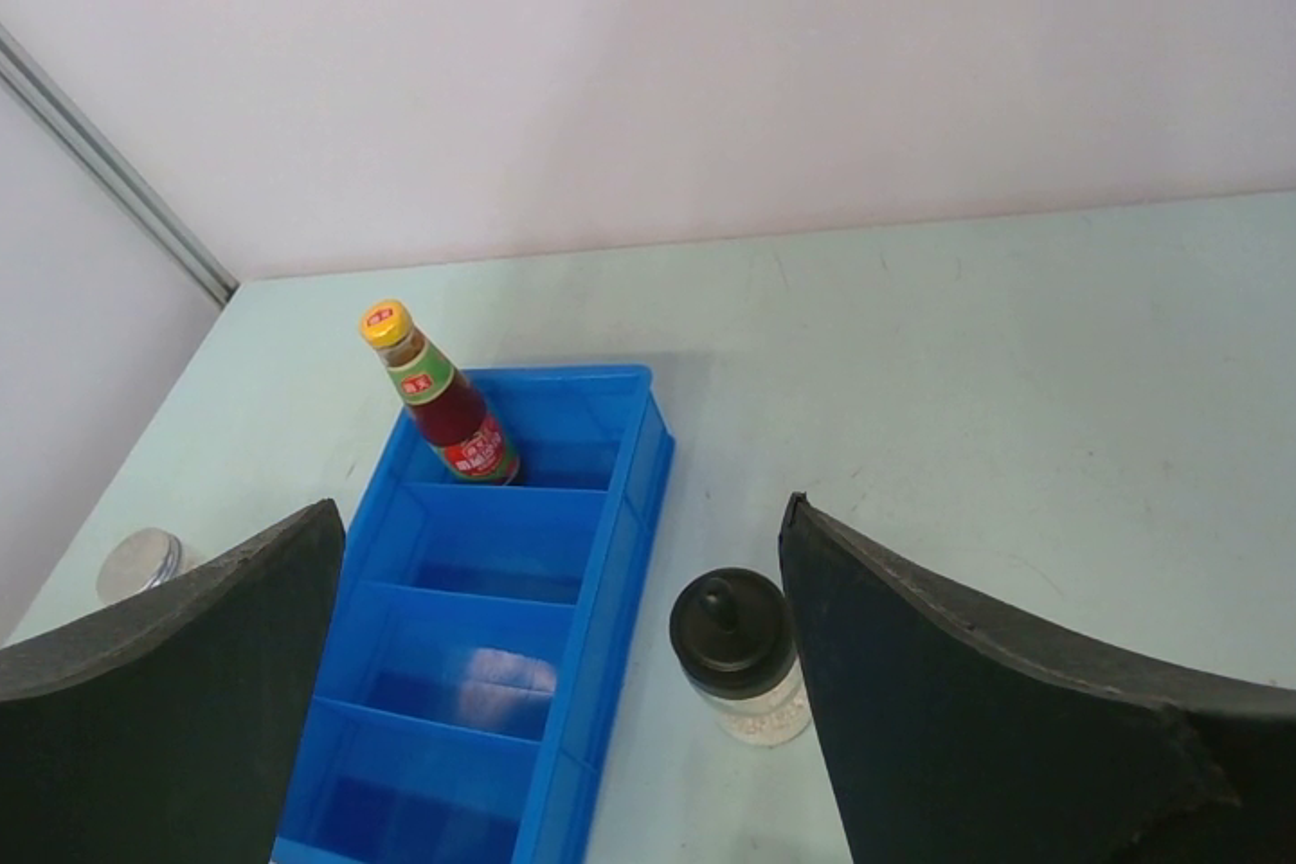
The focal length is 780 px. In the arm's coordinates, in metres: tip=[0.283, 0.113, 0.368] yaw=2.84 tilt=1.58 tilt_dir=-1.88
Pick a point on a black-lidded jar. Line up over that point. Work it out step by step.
Black-lidded jar: pixel (731, 616)
Going straight down, the gripper lands: below the image
Error right in the image ≈ -0.001 m
Error up in the image ≈ 0.091 m
Image right, in the arm's axes = (cos(yaw), sin(yaw)) = (cos(2.84), sin(2.84)) = (-0.955, 0.297)
Image up, in the arm's axes = (-sin(yaw), cos(yaw)) = (-0.297, -0.955)
Move = error right × image right + error up × image up = -0.001 × (-0.955, 0.297) + 0.091 × (-0.297, -0.955) = (-0.026, -0.087) m
Target = tip + move = (0.283, 0.113) + (-0.026, -0.087) = (0.257, 0.026) m
Distance to move = √((-0.026)² + (-0.087)²) = 0.091 m
Lined up before moving (within 0.02 m)? 0.091 ≥ 0.02, so no
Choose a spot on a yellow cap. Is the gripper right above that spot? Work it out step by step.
Yellow cap: pixel (387, 319)
Going straight down, the gripper lands: below the image
Error right in the image ≈ -0.175 m
Error up in the image ≈ 0.285 m
Image right, in the arm's axes = (cos(yaw), sin(yaw)) = (cos(2.84), sin(2.84)) = (-0.955, 0.297)
Image up, in the arm's axes = (-sin(yaw), cos(yaw)) = (-0.297, -0.955)
Move = error right × image right + error up × image up = -0.175 × (-0.955, 0.297) + 0.285 × (-0.297, -0.955) = (0.082, -0.324) m
Target = tip + move = (0.283, 0.113) + (0.082, -0.324) = (0.365, -0.211) m
Distance to move = √(0.082² + (-0.324)²) = 0.334 m
Lined up (within 0.02 m)? 0.334 ≥ 0.02, so no
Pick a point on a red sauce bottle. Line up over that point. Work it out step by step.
Red sauce bottle: pixel (450, 414)
Going straight down, the gripper lands: below the image
Error right in the image ≈ -0.171 m
Error up in the image ≈ 0.270 m
Image right, in the arm's axes = (cos(yaw), sin(yaw)) = (cos(2.84), sin(2.84)) = (-0.955, 0.297)
Image up, in the arm's axes = (-sin(yaw), cos(yaw)) = (-0.297, -0.955)
Move = error right × image right + error up × image up = -0.171 × (-0.955, 0.297) + 0.270 × (-0.297, -0.955) = (0.083, -0.309) m
Target = tip + move = (0.283, 0.113) + (0.083, -0.309) = (0.366, -0.196) m
Distance to move = √(0.083² + (-0.309)²) = 0.320 m
Lined up before moving (within 0.02 m)? 0.320 ≥ 0.02, so no
